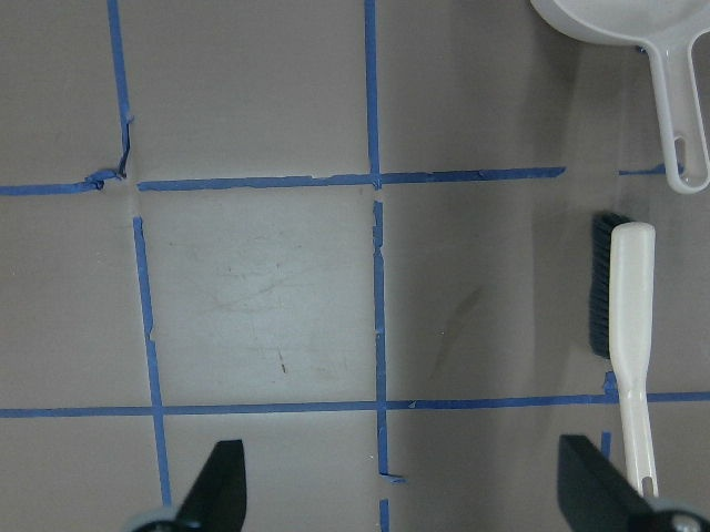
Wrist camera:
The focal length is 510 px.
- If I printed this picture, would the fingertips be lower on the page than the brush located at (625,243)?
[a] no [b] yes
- [b]
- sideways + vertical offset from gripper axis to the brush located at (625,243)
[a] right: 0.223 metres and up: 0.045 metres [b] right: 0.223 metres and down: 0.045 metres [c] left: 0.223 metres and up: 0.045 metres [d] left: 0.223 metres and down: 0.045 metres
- [a]
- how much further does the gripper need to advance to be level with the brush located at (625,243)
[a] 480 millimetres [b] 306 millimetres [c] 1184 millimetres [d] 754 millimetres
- [b]
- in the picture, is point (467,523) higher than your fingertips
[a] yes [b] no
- [b]
